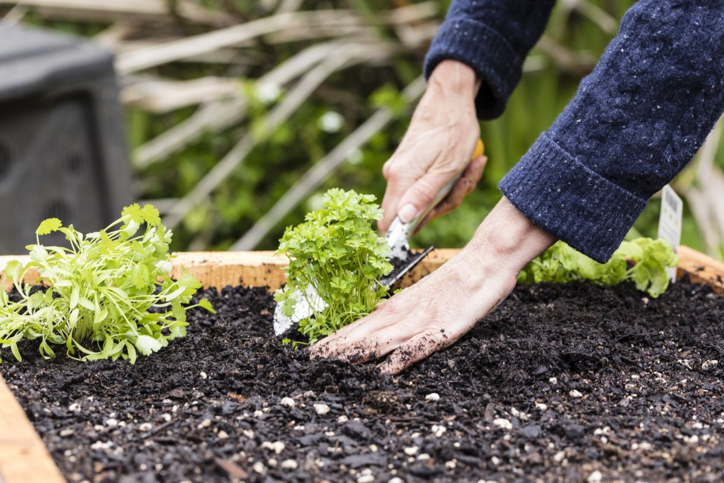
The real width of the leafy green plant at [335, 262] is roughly 99 mm.
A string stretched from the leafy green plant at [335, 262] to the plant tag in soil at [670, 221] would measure 392 mm.
